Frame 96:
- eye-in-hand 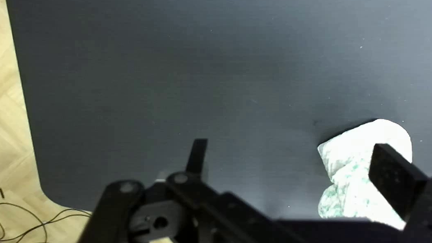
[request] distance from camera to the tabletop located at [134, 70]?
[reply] Approximately 54.7 centimetres.
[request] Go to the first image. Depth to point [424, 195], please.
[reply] Approximately 9.7 centimetres.
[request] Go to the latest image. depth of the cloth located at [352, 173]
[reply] Approximately 46.5 centimetres.
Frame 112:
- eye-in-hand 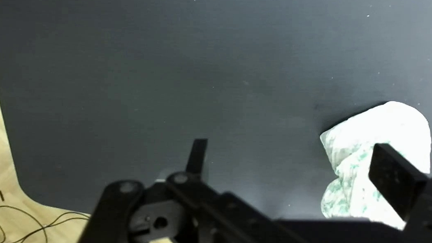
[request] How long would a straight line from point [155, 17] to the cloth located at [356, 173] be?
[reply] Approximately 36.0 centimetres.
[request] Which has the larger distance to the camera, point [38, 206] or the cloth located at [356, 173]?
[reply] Point [38, 206].
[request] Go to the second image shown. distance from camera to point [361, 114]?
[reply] Approximately 45.3 centimetres.
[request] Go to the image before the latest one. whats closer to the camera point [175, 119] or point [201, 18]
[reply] Point [201, 18].
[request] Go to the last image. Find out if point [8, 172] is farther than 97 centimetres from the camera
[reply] Yes.
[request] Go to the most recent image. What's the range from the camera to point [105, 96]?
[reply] Approximately 53.0 centimetres.
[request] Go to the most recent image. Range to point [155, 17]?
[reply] Approximately 45.3 centimetres.
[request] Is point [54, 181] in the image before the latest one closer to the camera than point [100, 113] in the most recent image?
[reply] No.
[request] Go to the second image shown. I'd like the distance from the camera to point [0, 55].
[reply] Approximately 52.8 centimetres.
